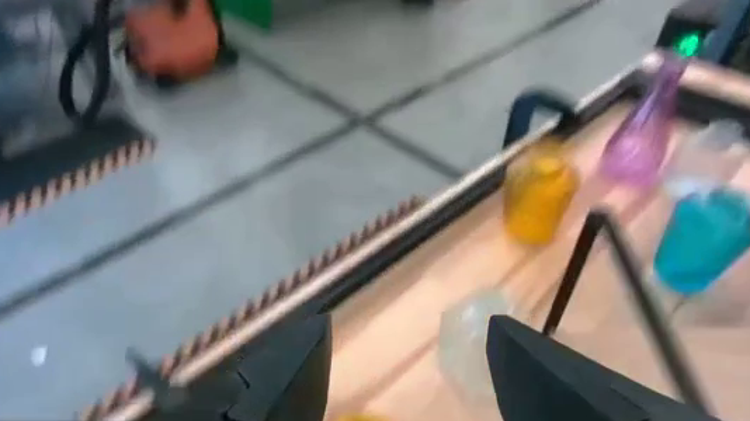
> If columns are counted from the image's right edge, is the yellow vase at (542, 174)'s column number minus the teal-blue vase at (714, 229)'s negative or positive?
positive
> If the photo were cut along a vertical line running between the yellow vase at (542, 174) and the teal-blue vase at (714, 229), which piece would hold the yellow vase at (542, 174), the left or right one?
left
